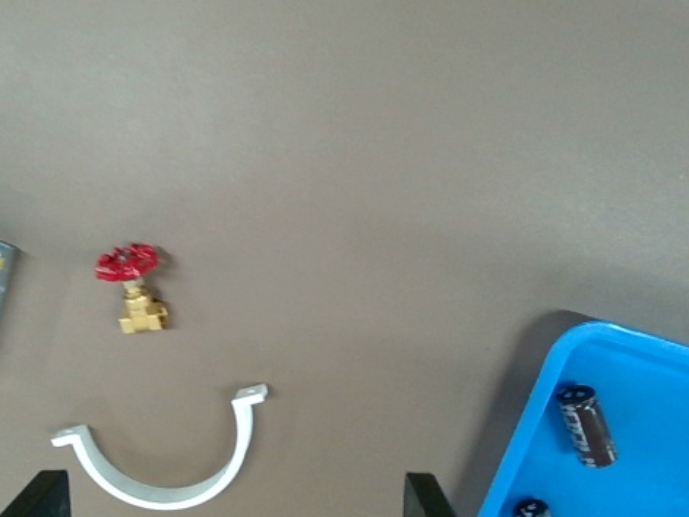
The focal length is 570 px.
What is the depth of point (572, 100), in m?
0.428
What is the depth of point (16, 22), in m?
0.460
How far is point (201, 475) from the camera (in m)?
0.523
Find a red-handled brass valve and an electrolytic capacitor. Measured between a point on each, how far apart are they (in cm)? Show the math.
Red-handled brass valve: pixel (123, 267), depth ~ 44.8 cm
Electrolytic capacitor: pixel (581, 410), depth ~ 44.4 cm
Difference across the image ~ 37.8 cm
Depth difference = 44.8 - 44.4 = 0.4 cm
Total distance = sqrt(difference across the image**2 + depth difference**2) = sqrt(37.8**2 + 0.4**2) = 37.8 cm
